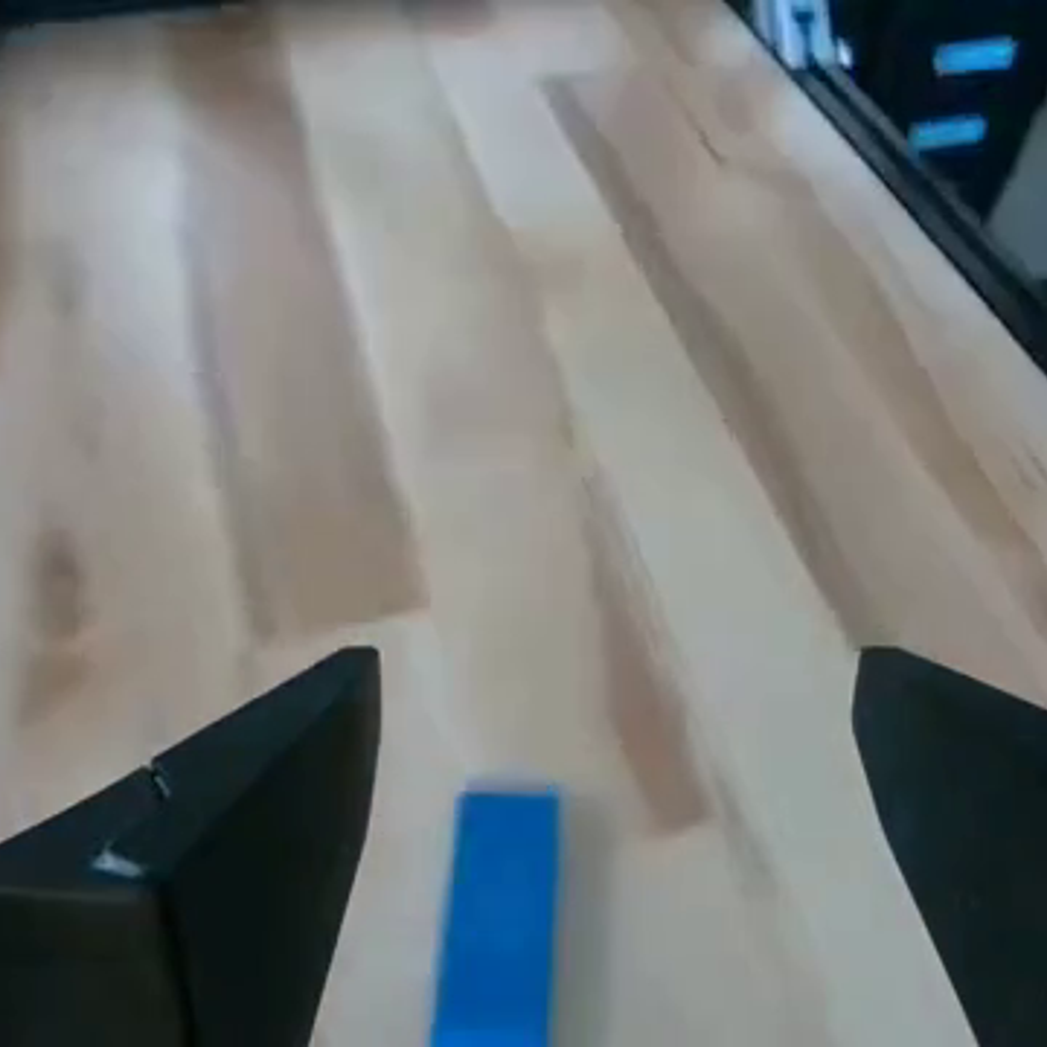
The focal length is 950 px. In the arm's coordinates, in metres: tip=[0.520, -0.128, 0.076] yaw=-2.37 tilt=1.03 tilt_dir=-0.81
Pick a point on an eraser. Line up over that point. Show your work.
Eraser: at (498, 903)
Spot straight below the gripper: (605, 927)
Error right in the image ~ -0.021 m
Error up in the image ~ 0.002 m
Image right, in the arm's axes = (cos(yaw), sin(yaw)) = (cos(-2.37), sin(-2.37)) = (-0.717, -0.697)
Image up, in the arm's axes = (-sin(yaw), cos(yaw)) = (0.697, -0.717)
Move = error right * image right + error up * image up = -0.021 * (-0.717, -0.697) + 0.002 * (0.697, -0.717) = (0.016, 0.013) m
Target = tip + move = (0.520, -0.128) + (0.016, 0.013) = (0.536, -0.115) m
Distance to move = sqrt(0.016**2 + 0.013**2) = 0.021 m
Lined up before moving (within 0.02 m)? 0.021 >= 0.02, so no
